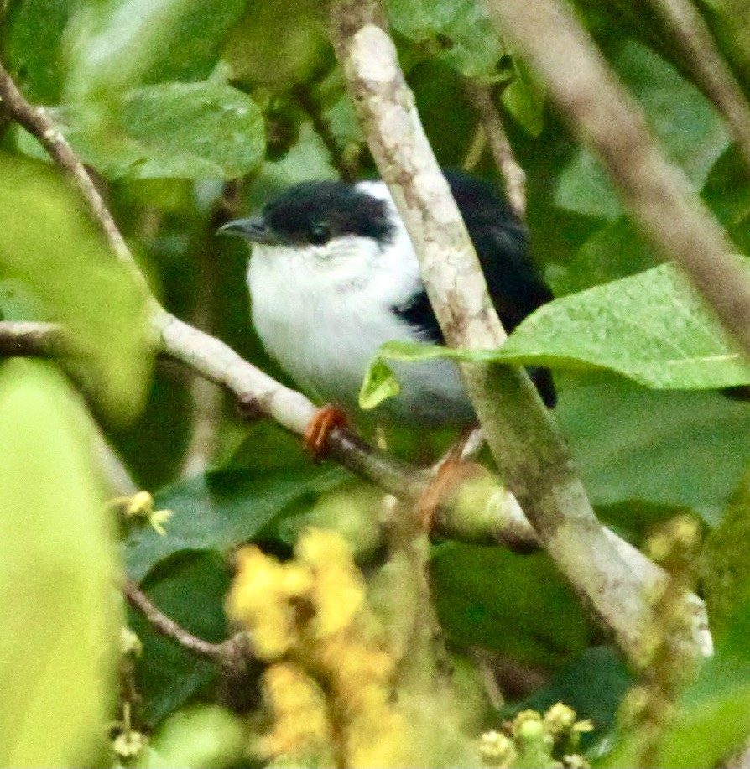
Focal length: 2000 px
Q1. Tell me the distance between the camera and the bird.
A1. About 42.4 cm

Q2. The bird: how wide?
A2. About 5.5 cm

